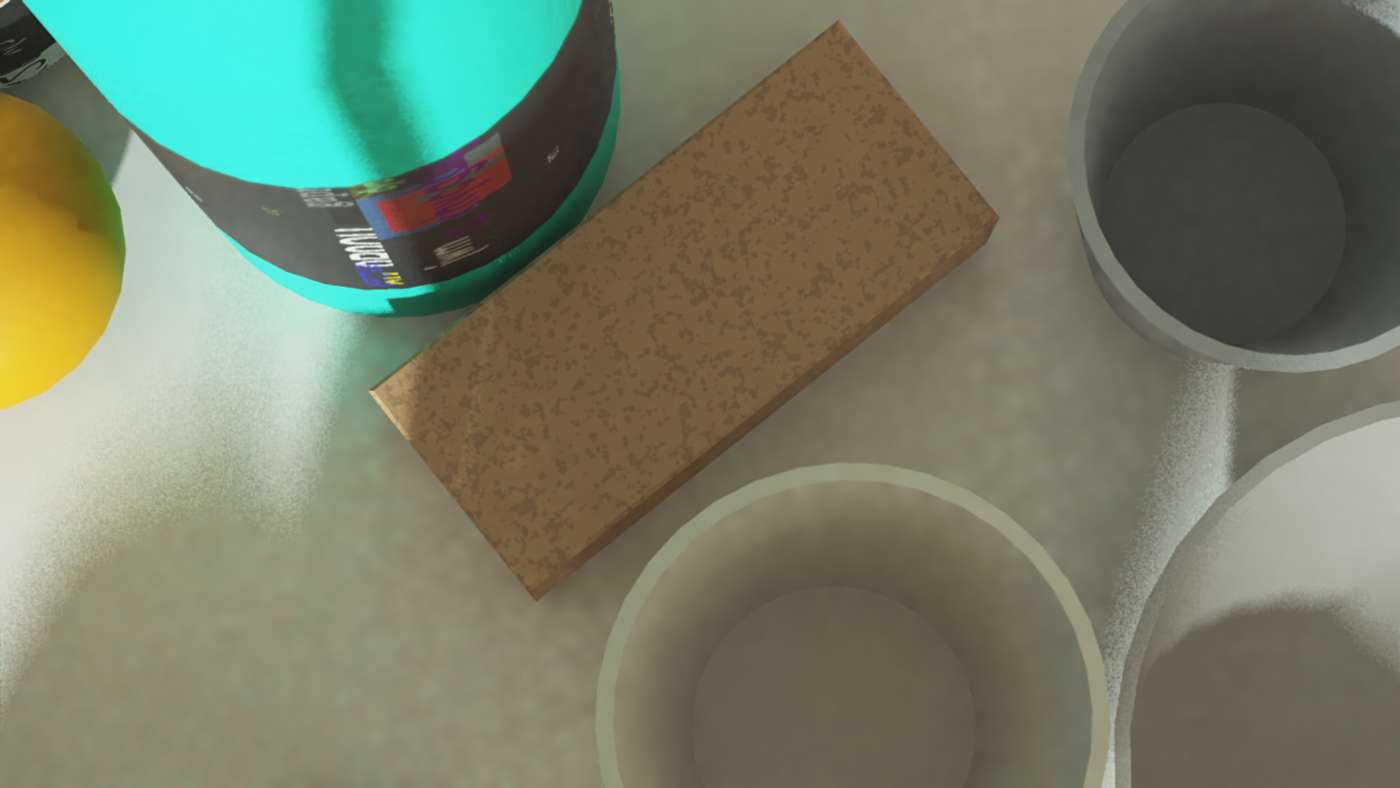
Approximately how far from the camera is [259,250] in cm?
66.1

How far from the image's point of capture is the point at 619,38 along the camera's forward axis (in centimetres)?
72.3

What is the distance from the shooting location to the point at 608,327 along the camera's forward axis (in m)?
0.68

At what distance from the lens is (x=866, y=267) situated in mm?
683

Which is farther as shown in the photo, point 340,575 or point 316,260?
point 340,575

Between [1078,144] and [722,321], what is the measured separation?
8.3 centimetres

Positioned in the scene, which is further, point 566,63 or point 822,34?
point 822,34

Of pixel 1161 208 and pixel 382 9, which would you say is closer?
pixel 382 9

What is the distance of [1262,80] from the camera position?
2.306ft

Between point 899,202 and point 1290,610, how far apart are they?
111mm

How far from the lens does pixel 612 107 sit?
689 millimetres

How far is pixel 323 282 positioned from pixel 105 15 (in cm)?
19.8

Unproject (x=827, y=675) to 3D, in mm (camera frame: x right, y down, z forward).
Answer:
(25, 54, 706)

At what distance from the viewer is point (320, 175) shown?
1.813 feet

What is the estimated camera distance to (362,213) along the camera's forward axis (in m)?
0.59

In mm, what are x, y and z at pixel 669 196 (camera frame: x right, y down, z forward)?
(-6, -37, 685)

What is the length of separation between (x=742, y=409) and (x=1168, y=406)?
91mm

